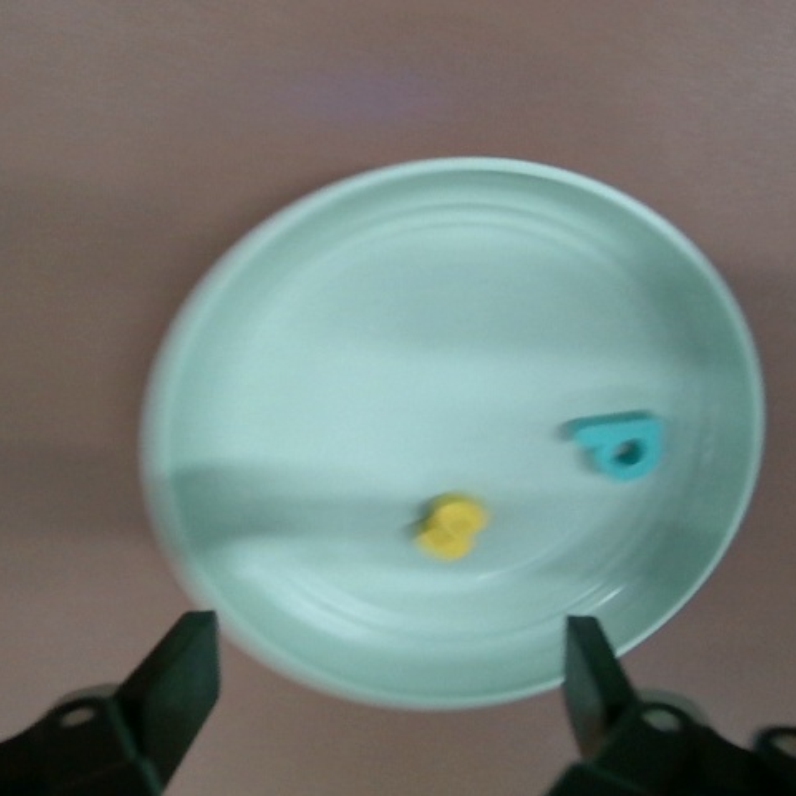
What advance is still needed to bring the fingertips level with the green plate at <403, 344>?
5.5 centimetres or so.

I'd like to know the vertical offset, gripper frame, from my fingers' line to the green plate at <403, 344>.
7.2 centimetres up in the tool frame.

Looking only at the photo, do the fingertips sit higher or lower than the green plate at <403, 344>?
In the photo, the fingertips appear lower than the green plate at <403, 344>.

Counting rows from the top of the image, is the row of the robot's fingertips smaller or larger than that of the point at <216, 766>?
The row number is smaller for the robot's fingertips.

